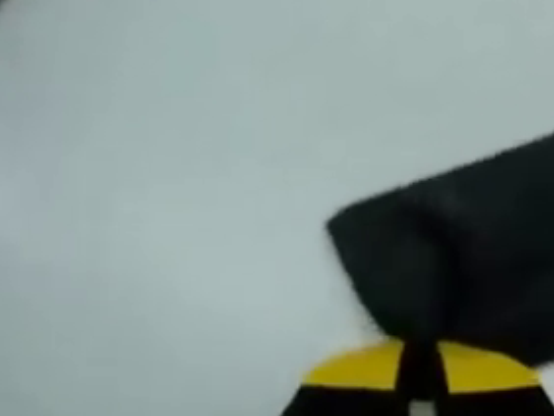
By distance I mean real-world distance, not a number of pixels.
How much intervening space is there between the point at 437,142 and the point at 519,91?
0.052 metres

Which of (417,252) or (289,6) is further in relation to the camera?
(289,6)

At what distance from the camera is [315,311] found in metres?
0.154

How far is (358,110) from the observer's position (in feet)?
0.656

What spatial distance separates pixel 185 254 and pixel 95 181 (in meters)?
0.105

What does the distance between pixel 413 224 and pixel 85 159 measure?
0.228 metres

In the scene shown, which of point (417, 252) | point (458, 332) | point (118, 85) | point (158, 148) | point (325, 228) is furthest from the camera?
point (118, 85)

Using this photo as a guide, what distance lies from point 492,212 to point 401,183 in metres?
0.041

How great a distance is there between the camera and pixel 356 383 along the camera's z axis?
92 mm

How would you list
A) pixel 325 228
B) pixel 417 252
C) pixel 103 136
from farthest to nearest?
1. pixel 103 136
2. pixel 325 228
3. pixel 417 252

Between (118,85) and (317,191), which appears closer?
(317,191)

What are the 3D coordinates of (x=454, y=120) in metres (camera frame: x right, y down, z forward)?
(0.080, -0.040, 0.175)

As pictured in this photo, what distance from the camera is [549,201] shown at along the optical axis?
0.431ft

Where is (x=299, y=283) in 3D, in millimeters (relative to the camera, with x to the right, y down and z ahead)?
(8, 29, 162)

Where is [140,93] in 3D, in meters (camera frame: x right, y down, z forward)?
(-0.105, -0.079, 0.292)

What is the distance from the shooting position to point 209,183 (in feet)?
0.693

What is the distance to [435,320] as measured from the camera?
12.6 cm

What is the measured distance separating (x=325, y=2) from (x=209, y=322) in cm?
22.4

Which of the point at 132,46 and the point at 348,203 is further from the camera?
the point at 132,46

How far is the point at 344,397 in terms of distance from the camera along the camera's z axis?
0.087m

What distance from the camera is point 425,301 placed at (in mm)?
131

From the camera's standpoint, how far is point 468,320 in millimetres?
121

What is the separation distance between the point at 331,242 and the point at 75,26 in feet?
1.623
